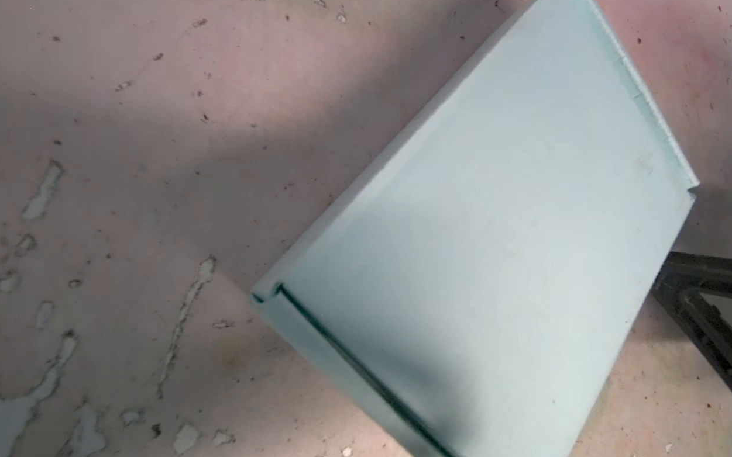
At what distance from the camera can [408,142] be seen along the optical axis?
0.116 metres

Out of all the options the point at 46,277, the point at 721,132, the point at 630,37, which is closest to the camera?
the point at 46,277

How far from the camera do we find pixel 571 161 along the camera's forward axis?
0.140 meters

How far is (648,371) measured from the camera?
0.200 metres

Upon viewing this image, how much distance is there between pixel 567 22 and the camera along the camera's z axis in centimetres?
14.6

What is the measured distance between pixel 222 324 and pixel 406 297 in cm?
6.4

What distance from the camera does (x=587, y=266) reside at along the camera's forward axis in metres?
0.135

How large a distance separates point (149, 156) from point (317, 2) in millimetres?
80

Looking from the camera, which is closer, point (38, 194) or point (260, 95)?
point (38, 194)

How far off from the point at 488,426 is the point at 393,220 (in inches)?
2.48

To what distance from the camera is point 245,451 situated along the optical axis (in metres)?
0.129

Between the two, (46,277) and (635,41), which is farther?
(635,41)

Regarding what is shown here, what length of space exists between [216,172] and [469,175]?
0.082 metres

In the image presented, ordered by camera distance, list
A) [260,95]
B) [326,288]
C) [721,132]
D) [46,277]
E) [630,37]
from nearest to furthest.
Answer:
[326,288]
[46,277]
[260,95]
[630,37]
[721,132]

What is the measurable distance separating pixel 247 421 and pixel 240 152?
0.084m

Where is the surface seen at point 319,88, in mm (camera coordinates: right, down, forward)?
(-16, -47, 153)

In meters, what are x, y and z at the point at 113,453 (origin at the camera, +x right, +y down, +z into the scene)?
(-0.073, 0.062, 0.118)

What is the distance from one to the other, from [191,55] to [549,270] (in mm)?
136

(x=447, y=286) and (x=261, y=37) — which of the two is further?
(x=261, y=37)

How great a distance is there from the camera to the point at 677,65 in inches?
9.27

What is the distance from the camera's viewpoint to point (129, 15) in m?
0.135

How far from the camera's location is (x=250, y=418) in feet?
0.428

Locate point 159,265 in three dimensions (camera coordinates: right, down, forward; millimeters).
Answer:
(-63, 11, 129)
